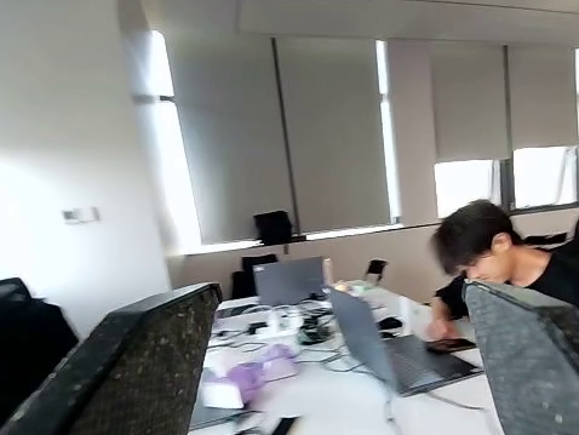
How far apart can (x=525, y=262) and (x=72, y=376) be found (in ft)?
3.383

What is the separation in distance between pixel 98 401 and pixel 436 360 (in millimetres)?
982

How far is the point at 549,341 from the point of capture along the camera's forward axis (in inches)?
2.20

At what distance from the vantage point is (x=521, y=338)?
63 mm

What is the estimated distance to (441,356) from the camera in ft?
2.952

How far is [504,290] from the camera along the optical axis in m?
0.075

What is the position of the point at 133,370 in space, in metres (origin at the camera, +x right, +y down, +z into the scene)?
(-0.026, 0.026, 0.062)

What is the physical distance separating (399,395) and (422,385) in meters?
0.058

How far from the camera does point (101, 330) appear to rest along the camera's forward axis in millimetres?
68

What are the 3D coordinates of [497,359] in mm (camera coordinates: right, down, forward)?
(44, 30, 71)

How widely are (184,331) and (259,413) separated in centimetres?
82.3

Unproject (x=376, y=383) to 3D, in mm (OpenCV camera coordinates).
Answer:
(211, 407, 841)

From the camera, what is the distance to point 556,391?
0.174 feet

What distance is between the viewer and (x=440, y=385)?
76.5 cm

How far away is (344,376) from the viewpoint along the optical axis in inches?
35.68

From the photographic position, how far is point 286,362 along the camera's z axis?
3.197 feet

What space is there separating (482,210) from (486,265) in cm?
14.3

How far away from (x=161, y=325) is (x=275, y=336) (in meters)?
1.267
